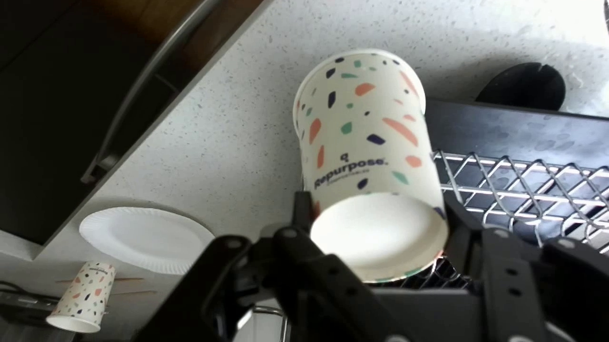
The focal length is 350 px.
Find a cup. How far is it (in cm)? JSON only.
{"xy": [371, 181], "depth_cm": 13.3}
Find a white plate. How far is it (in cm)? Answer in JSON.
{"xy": [149, 236], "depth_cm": 58.9}
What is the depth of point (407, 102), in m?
0.172
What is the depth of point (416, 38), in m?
0.290
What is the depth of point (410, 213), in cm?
14.2
